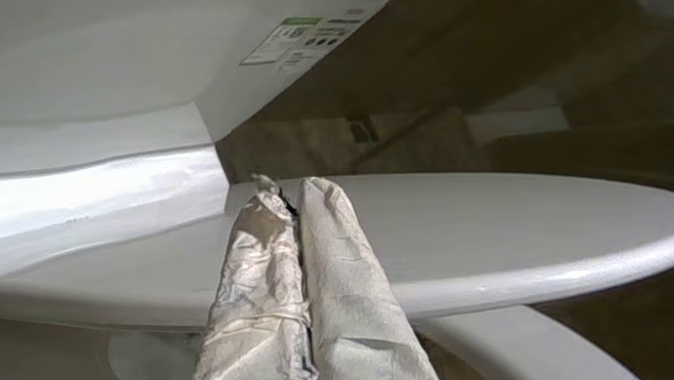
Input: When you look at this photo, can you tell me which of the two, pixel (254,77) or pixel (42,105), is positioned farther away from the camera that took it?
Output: pixel (254,77)
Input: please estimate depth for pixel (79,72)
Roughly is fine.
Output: 44 cm
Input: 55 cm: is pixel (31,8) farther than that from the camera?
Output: no
